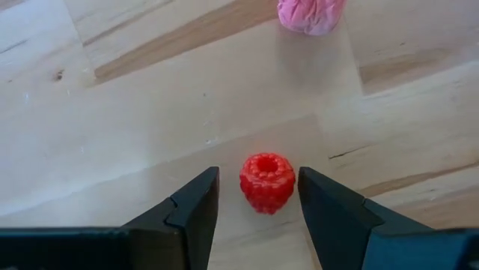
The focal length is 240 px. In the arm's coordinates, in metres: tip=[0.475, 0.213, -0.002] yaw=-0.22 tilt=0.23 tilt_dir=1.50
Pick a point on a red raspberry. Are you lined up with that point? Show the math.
Red raspberry: pixel (266, 182)
Going straight down, the gripper lands at: (263, 179)
Offset right in the image ≈ 0.001 m
Offset up in the image ≈ 0.002 m
Image right, in the arm's axes = (cos(yaw), sin(yaw)) = (cos(-0.22), sin(-0.22)) = (0.976, -0.218)
Image up, in the arm's axes = (-sin(yaw), cos(yaw)) = (0.218, 0.976)
Move = offset right × image right + offset up × image up = 0.001 × (0.976, -0.218) + 0.002 × (0.218, 0.976) = (0.001, 0.002) m
Goal = tip + move = (0.475, 0.213) + (0.001, 0.002) = (0.476, 0.215) m
Length of the move = √(0.001² + 0.002²) = 0.002 m
Lined up (within 0.02 m)? 0.002 < 0.02, so yes
